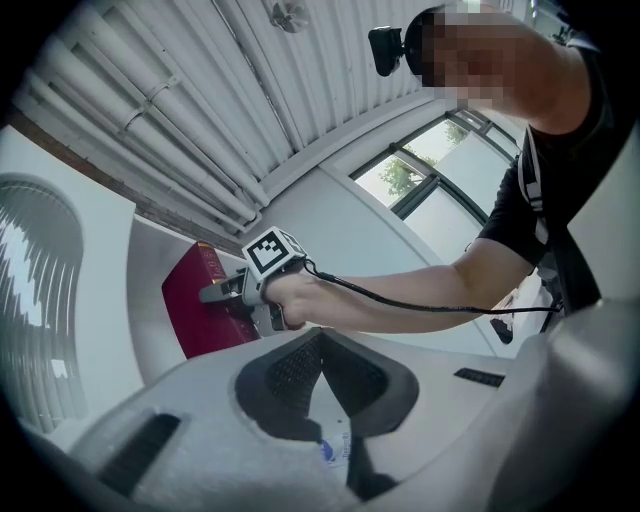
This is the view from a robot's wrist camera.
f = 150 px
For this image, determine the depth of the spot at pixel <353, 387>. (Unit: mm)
71 mm
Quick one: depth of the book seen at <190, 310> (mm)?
230 mm
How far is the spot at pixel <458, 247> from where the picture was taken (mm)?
1152 mm
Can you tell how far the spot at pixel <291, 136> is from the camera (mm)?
1158 mm
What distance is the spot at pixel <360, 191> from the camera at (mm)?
1183 mm
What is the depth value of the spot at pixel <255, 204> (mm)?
1150 mm
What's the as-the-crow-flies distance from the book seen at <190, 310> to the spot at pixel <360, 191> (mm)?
1286 mm
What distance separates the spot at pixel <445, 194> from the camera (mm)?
1302 mm
